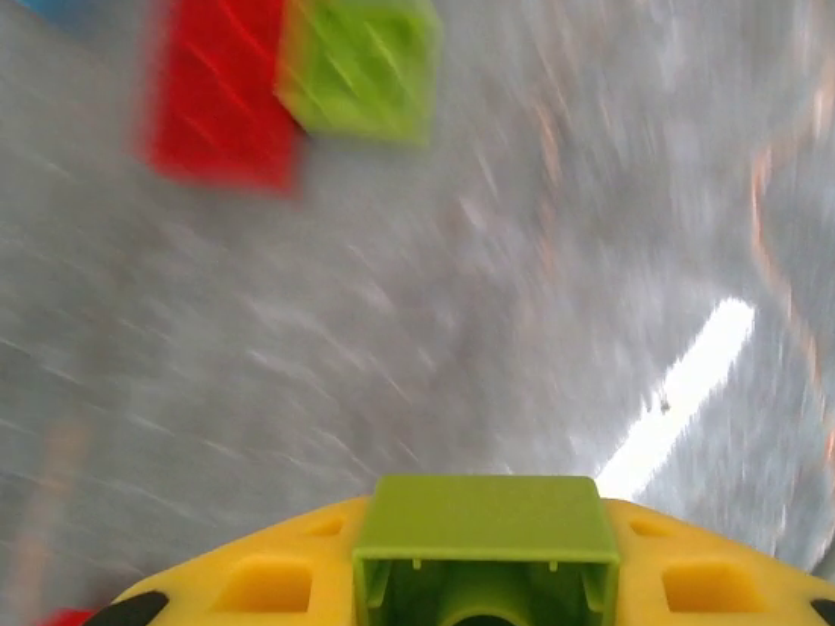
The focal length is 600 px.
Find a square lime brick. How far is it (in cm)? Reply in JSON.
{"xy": [487, 573], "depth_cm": 7.4}
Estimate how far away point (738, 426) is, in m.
0.169
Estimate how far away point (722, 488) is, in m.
0.169
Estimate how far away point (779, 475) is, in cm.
17.0
